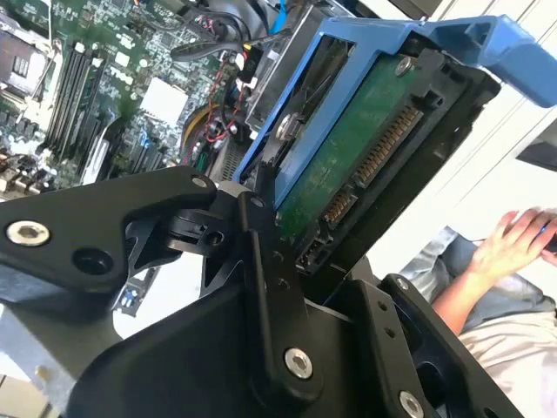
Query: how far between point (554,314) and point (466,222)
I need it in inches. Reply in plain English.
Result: Estimated: 18 inches.
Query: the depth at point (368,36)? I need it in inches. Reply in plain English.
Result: Looks like 5 inches.
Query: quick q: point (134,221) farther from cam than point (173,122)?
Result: no
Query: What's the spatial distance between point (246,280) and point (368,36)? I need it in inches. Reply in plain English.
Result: About 4 inches apart.
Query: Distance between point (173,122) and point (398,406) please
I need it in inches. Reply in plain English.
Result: Close to 16 inches.
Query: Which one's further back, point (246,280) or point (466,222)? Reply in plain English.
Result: Point (466,222) is deeper.
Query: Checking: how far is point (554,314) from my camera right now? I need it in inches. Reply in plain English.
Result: Roughly 34 inches from the viewpoint.
